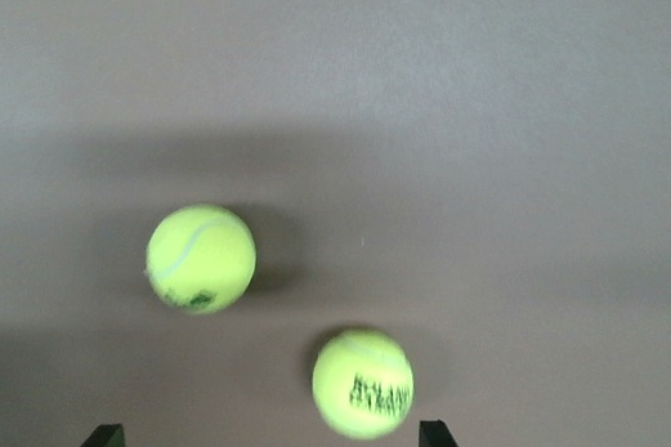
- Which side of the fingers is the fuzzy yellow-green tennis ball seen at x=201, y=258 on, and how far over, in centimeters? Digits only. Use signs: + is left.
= 5.0
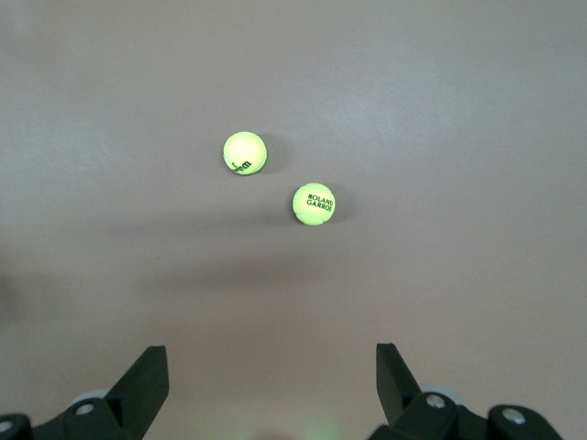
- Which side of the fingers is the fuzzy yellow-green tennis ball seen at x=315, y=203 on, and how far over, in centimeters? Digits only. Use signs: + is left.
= -4.4
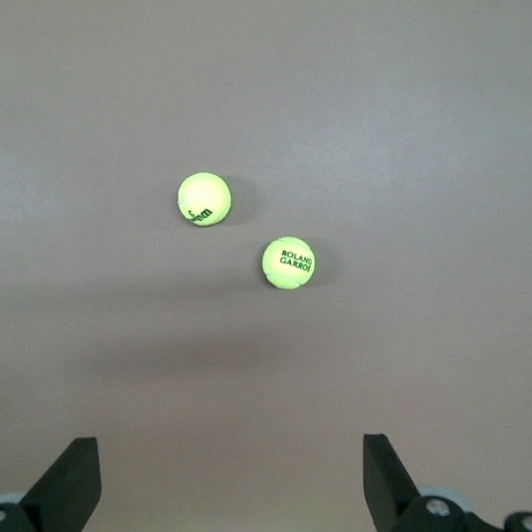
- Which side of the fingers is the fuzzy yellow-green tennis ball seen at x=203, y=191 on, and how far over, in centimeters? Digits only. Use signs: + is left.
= 5.8
